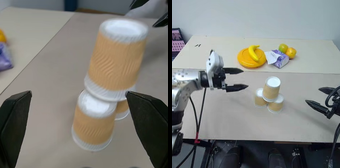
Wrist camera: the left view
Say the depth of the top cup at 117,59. 15.0 cm.
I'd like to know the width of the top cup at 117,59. 5.6 cm.
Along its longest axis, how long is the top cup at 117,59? 9.8 cm.
